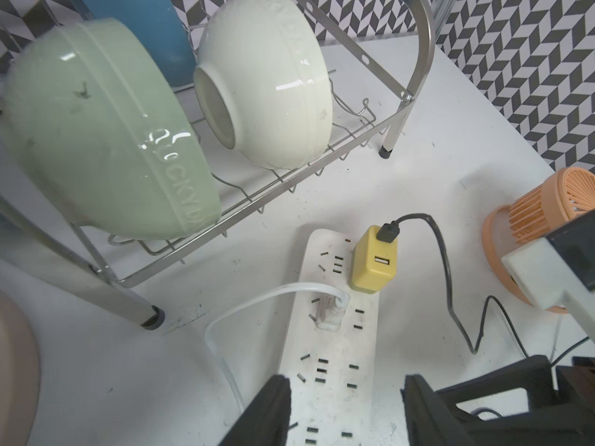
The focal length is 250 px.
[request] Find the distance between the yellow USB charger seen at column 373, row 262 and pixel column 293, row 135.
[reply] 10.6 cm
